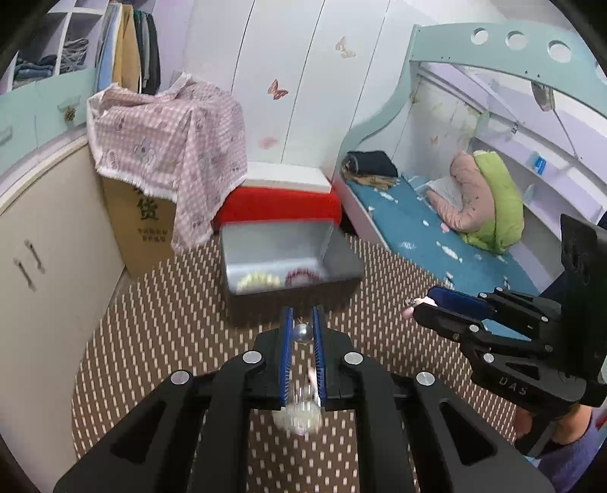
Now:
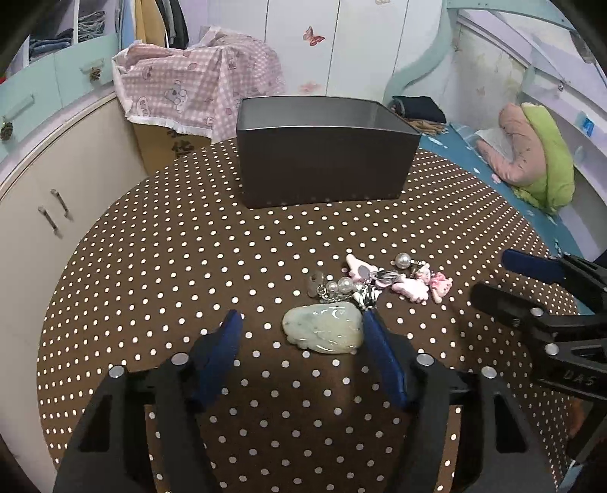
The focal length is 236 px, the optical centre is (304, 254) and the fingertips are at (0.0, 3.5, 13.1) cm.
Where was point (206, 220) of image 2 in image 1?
[194, 335]
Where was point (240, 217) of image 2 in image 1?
[226, 335]
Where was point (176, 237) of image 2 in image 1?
[168, 346]
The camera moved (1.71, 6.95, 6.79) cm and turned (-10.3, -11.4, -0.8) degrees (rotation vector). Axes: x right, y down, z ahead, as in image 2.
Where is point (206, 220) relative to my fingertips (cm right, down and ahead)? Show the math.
Match in image 1: (194, 335)
Lens distortion: too large to triangulate
Depth: about 17.5 cm
Right of the camera: about -7.8 cm
Down from the camera: about -2.7 cm
From the fingertips = (right, down, depth) - fingertips = (-7.8, -2.7, 17.5) - (0.0, 3.5, 13.1) = (-7.8, -6.2, 4.4) cm
Would the fingertips close on that exact spot? no
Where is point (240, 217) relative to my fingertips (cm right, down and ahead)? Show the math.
Match in image 1: (226, 335)
Lens distortion: too large to triangulate
Depth: about 17.8 cm
Right of the camera: about -5.0 cm
Down from the camera: about -2.9 cm
From the fingertips = (right, down, depth) - fingertips = (-5.0, -2.9, 17.8) - (0.0, 3.5, 13.1) = (-5.0, -6.4, 4.7) cm
Would the fingertips close on that exact spot? no
